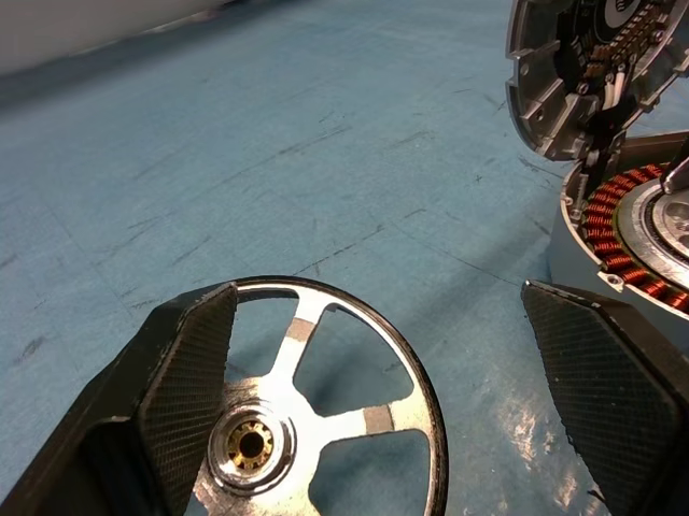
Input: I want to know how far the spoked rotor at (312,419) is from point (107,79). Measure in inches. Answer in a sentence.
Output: The real-world distance between the spoked rotor at (312,419) and point (107,79) is approximately 16.1in.
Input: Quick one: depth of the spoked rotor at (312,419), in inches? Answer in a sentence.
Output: By my estimate, the spoked rotor at (312,419) is 3.7in from the camera.
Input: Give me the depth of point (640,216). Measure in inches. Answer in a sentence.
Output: The distance between the lens and point (640,216) is 5.1in.
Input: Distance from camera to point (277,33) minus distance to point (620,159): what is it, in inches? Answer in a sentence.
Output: Seen from the camera, point (277,33) lies further off than point (620,159) by about 10.2in.
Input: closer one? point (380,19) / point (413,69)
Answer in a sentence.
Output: Of point (380,19) and point (413,69), the lower depth value goes to point (413,69).
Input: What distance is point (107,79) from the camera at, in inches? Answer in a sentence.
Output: The range from the camera to point (107,79) is 15.1in.
